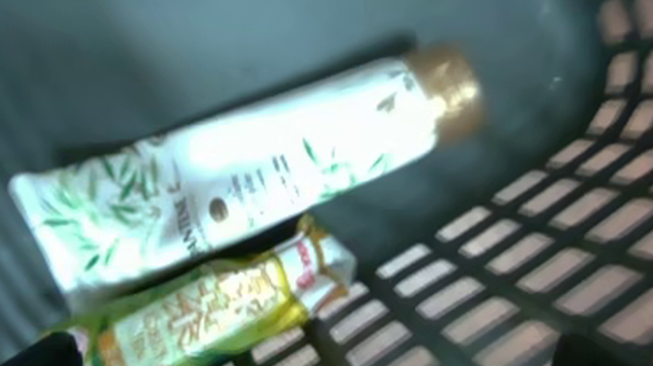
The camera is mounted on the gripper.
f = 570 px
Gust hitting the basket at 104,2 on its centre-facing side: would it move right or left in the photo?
Left

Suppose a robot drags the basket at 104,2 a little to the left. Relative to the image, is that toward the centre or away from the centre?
Away from the centre

